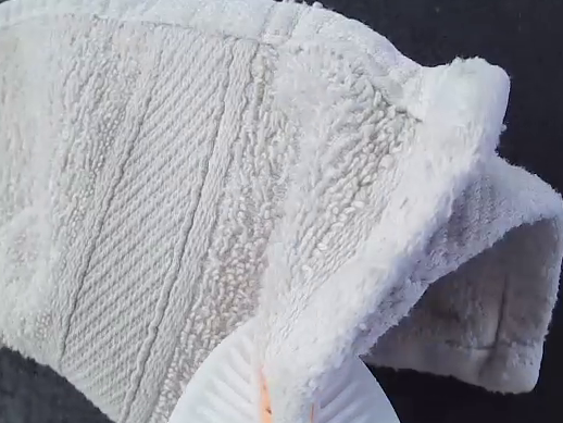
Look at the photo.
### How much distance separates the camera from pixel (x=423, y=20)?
148 mm.

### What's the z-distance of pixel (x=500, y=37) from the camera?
142 mm.

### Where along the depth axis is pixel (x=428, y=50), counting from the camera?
147 mm.

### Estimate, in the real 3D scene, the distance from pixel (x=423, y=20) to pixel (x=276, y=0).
42 mm.

